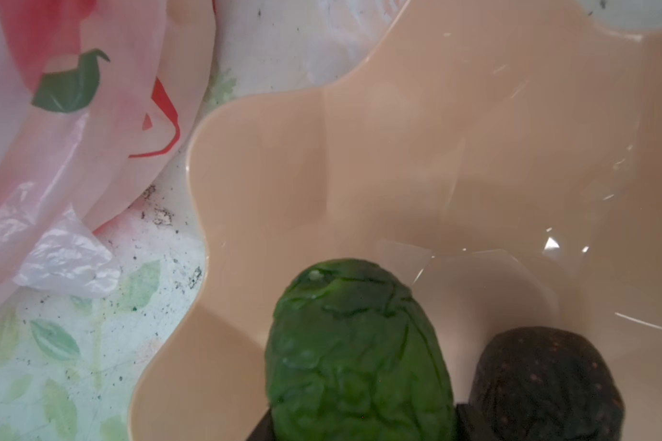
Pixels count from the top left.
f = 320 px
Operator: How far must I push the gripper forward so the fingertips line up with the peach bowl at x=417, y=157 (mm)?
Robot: 74 millimetres
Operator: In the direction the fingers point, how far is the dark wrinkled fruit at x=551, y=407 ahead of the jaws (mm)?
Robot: 11 millimetres
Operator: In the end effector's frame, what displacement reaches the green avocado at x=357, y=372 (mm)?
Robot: Left by 2 millimetres / up by 28 millimetres / back by 8 millimetres
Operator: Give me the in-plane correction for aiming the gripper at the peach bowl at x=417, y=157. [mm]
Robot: Right by 22 millimetres / up by 55 millimetres
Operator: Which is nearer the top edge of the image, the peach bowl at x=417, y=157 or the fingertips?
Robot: The peach bowl at x=417, y=157
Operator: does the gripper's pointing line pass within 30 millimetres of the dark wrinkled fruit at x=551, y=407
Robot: No
